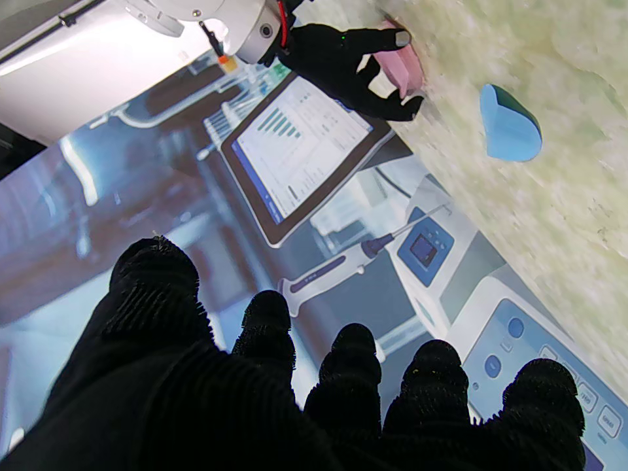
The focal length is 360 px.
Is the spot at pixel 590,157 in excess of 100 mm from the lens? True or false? True
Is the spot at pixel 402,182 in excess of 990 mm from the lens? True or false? False
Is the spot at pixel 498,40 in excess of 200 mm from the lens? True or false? True
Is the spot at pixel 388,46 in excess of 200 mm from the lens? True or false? True
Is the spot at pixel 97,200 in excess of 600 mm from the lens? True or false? True
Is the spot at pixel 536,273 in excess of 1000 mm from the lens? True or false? False
